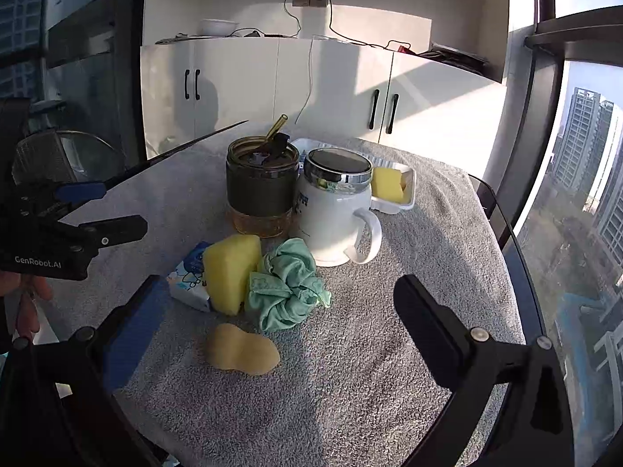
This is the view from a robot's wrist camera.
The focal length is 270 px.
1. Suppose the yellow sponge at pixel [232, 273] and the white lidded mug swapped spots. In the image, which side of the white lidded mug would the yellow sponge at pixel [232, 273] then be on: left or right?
right
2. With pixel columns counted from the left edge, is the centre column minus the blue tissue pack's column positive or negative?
positive
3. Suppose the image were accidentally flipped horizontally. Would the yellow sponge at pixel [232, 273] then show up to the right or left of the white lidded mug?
right
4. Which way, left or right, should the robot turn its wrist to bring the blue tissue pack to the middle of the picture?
left
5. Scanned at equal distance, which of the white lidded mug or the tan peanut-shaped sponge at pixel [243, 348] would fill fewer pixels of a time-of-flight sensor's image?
the tan peanut-shaped sponge
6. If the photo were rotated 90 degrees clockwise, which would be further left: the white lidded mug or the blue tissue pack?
the blue tissue pack
